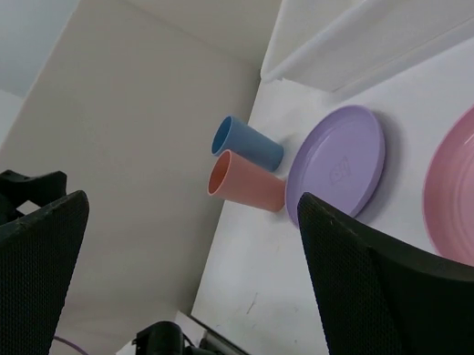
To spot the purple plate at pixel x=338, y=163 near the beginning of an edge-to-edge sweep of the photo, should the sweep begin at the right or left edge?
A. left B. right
B.

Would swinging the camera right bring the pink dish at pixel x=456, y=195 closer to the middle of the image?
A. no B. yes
B.

